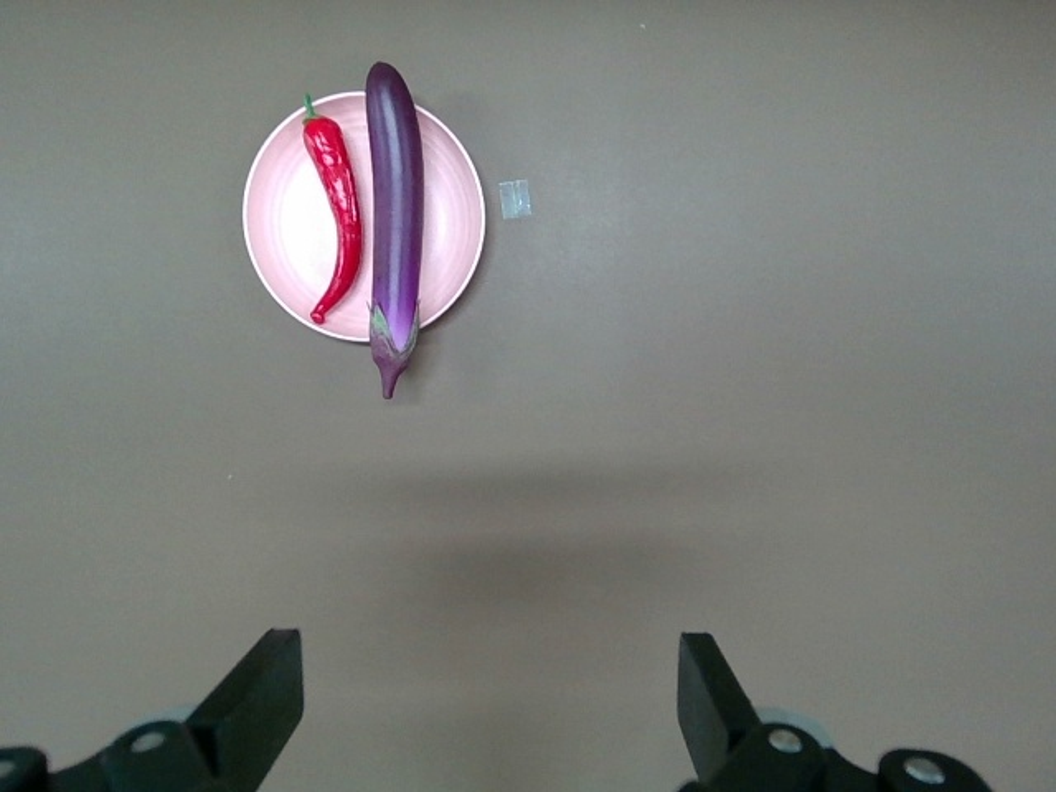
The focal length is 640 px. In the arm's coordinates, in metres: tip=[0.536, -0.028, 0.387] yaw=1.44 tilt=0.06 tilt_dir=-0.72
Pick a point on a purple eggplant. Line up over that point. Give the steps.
Purple eggplant: at (393, 131)
Going straight down, the gripper lands at: (538, 410)
Gap right in the image: about -0.100 m
Gap up in the image: about 0.219 m
Image right, in the arm's axes = (cos(yaw), sin(yaw)) = (cos(1.44), sin(1.44)) = (0.130, 0.991)
Image up, in the arm's axes = (-sin(yaw), cos(yaw)) = (-0.991, 0.130)
Move = gap right * image right + gap up * image up = -0.100 * (0.130, 0.991) + 0.219 * (-0.991, 0.130) = (-0.230, -0.071) m
Target = tip + move = (0.536, -0.028) + (-0.230, -0.071) = (0.306, -0.099) m
Distance to move = sqrt((-0.230)^2 + (-0.071)^2) = 0.241 m
Lined up to begin with (within 0.02 m)? 0.241 >= 0.02, so no
